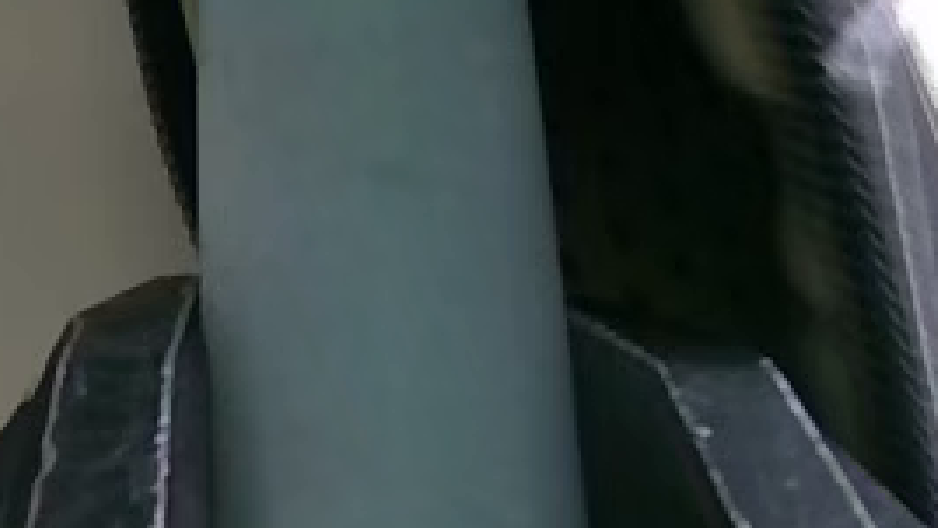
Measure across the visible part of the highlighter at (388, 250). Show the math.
Real size ≈ 2.3 cm
Edge pixels: (200, 257), (553, 245)
Size in the image = √((553 - 200)² + (257 - 245)²) = 353 px
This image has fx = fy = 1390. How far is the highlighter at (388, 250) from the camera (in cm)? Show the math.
Depth = focal length × real size / size in the image = 1390 × 2.3 / 353 = 9.1 cm
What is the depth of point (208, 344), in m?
0.089
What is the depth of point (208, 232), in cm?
9.4
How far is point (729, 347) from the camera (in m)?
0.081
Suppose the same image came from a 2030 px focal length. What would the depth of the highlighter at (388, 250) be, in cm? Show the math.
Depth = focal length × real size / size in the image = 2030 × 2.3 / 353 = 13.2 cm
